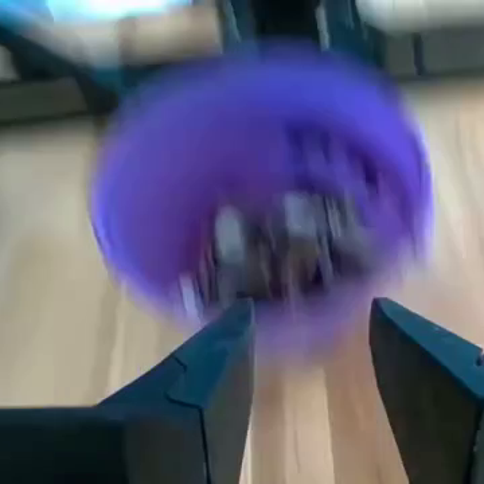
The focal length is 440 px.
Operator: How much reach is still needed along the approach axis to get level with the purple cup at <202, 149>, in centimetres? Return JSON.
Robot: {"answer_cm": 15.0}
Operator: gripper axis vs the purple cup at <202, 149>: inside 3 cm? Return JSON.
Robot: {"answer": false}
